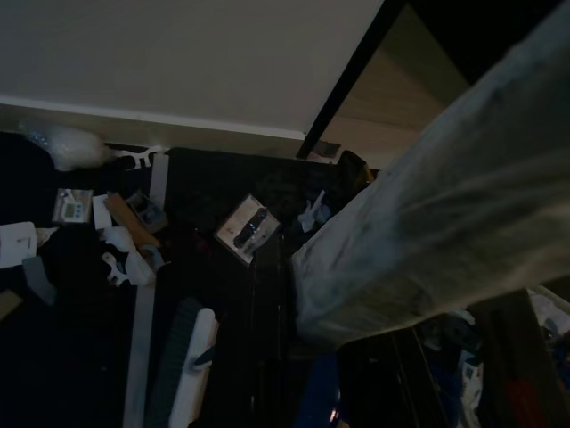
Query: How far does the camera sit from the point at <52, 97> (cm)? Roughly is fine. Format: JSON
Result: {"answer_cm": 56}
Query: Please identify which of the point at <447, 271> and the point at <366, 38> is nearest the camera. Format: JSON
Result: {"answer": "point at <447, 271>"}
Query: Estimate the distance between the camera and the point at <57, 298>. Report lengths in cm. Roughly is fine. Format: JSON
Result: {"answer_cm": 54}
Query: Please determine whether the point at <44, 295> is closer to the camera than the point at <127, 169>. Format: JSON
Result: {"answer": true}
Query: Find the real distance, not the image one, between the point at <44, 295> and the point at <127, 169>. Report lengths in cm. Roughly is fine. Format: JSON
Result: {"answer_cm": 24}
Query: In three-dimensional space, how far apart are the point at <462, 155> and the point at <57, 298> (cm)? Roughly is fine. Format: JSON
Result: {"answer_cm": 63}
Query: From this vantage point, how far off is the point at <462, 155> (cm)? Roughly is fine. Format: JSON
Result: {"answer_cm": 5}
